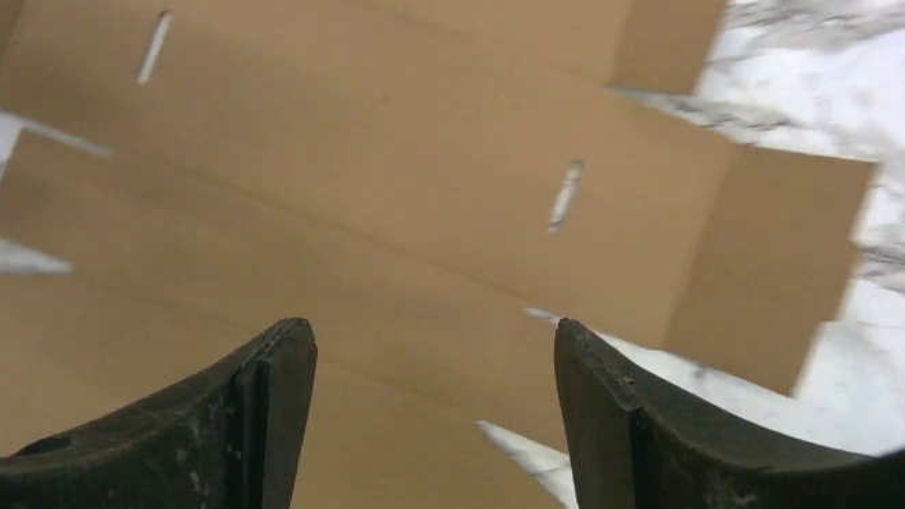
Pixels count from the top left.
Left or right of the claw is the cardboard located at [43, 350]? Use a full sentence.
The cardboard located at [43, 350] lies to the gripper's left.
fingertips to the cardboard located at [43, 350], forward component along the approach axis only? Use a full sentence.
Moving straight along its axis, the tool tip reaches the level of the cardboard located at [43, 350] after 4.3 cm.
